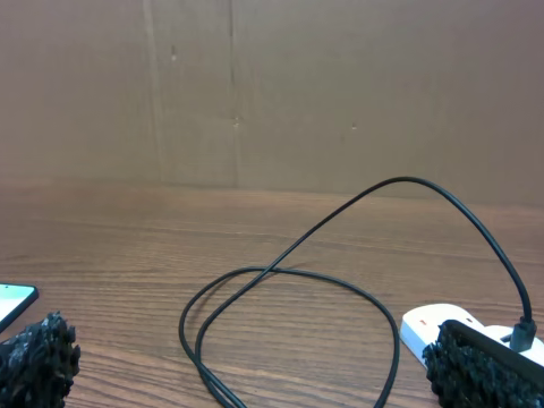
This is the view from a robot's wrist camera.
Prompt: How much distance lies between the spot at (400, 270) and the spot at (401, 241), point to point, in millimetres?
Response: Around 67 mm, point to point.

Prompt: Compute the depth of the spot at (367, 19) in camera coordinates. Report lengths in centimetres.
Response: Approximately 52.0 cm.

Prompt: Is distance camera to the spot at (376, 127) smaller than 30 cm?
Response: No.

